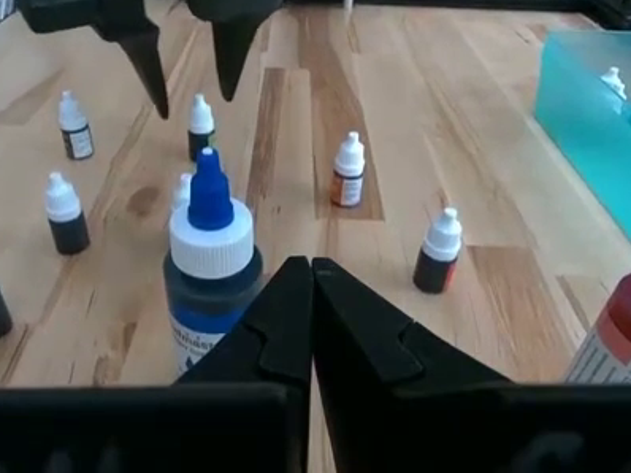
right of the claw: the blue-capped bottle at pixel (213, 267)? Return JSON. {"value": false}
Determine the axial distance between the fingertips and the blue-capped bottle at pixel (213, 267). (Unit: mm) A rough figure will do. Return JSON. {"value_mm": 49}
